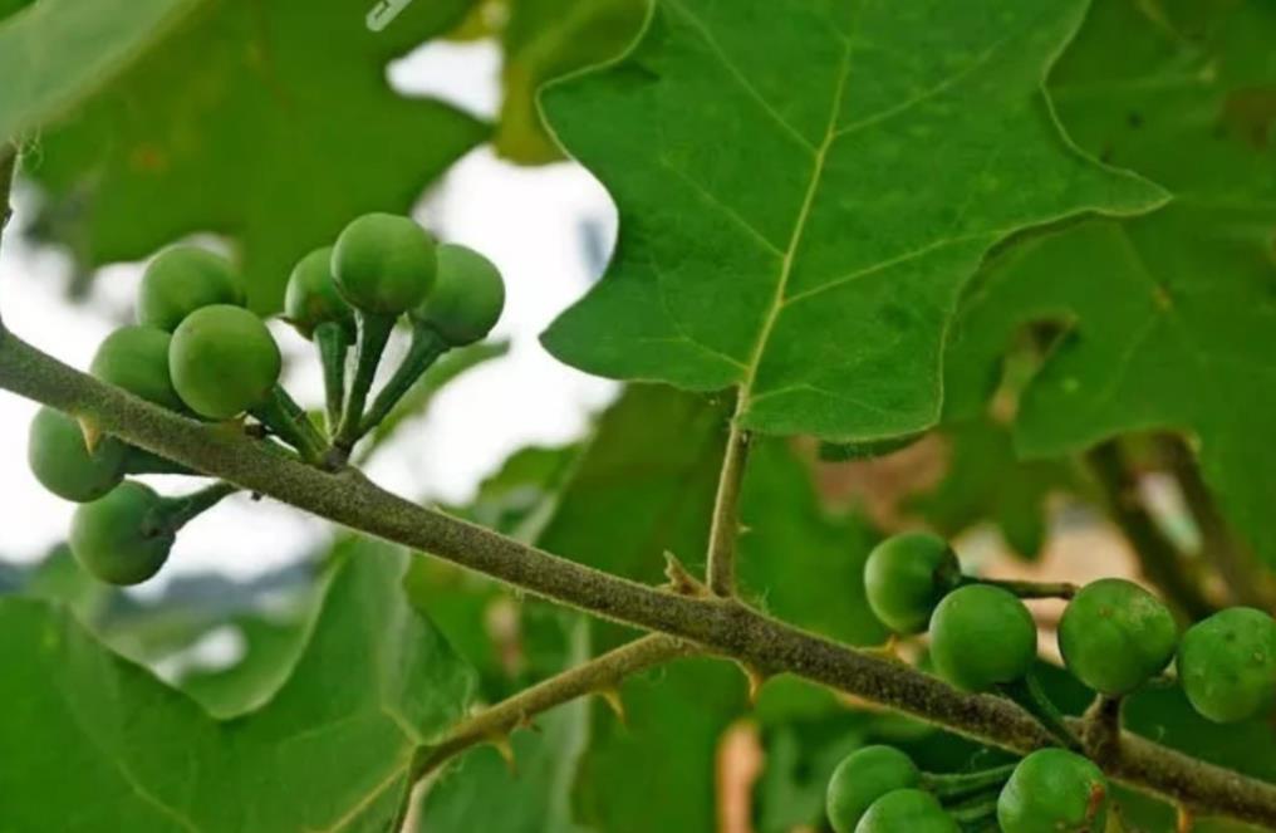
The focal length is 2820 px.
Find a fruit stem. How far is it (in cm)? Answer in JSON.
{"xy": [363, 376], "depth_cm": 28.4}
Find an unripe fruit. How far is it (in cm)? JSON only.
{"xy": [1117, 636], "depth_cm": 28.8}
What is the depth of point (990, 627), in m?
0.29
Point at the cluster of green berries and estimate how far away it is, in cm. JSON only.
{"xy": [246, 371], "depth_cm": 27.1}
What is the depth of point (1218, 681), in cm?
29.1
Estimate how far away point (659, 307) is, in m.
0.32
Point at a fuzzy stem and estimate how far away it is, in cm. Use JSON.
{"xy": [551, 697], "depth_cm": 31.6}
